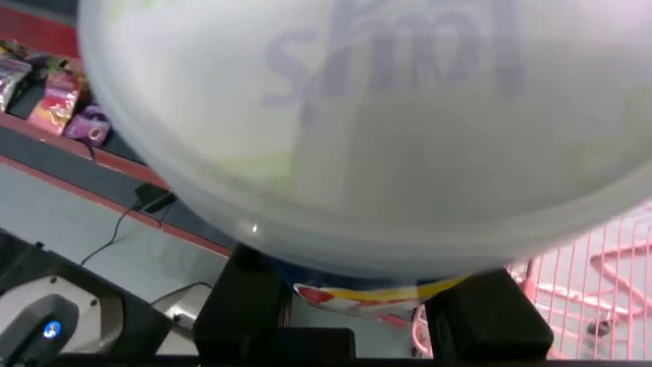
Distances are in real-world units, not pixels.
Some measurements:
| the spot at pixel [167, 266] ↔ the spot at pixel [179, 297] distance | 1 foot. |
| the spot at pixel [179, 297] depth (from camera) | 3 feet. |
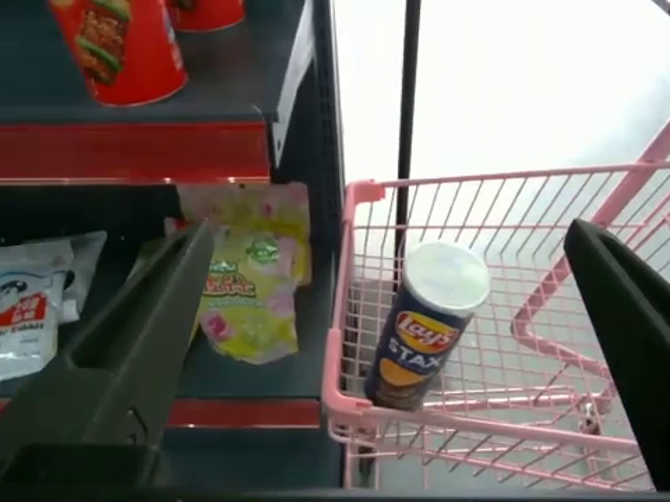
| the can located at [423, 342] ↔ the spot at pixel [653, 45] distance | 9 feet. |
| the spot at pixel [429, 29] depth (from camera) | 8 feet. |
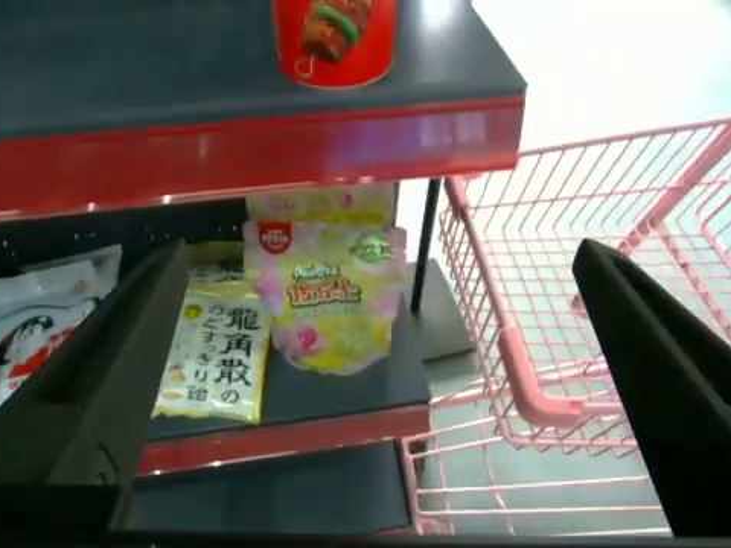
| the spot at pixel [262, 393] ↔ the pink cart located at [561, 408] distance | 1 foot. |
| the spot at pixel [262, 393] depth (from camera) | 2 feet. |
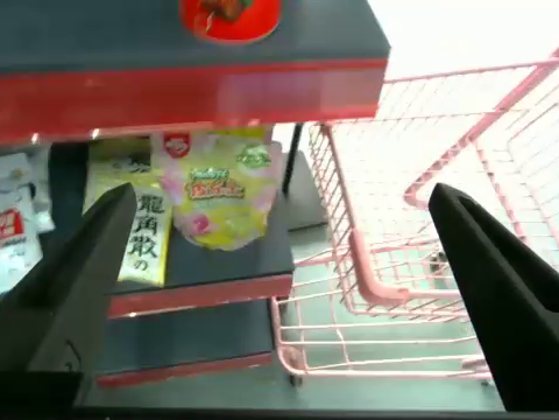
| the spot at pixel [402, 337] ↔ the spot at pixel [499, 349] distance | 4 feet. |
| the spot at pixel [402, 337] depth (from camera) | 4 feet. |
